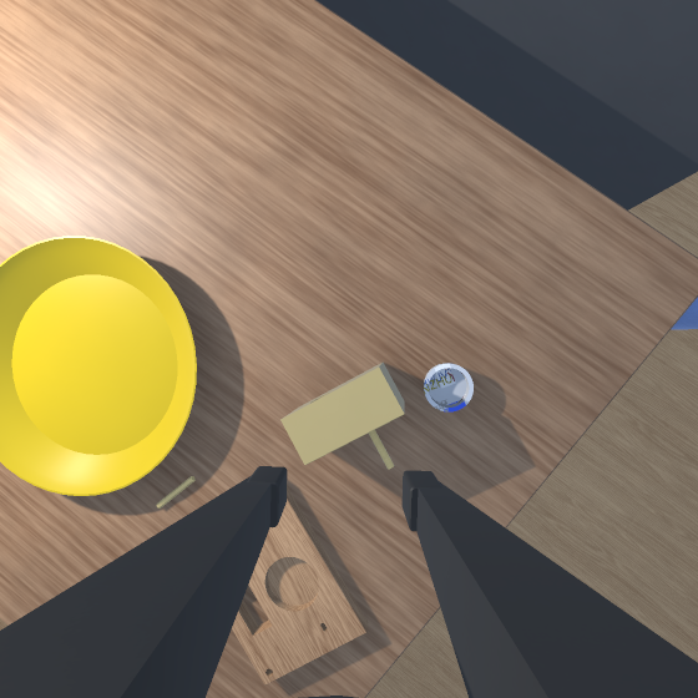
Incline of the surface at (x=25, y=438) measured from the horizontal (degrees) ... 38
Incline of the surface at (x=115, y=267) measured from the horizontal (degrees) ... 38
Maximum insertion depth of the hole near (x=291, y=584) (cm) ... 1
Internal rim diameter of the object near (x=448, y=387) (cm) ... 3
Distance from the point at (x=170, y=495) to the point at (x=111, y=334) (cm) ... 17
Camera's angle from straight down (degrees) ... 8
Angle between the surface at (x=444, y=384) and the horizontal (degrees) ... 0
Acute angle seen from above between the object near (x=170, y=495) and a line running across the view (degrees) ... 39
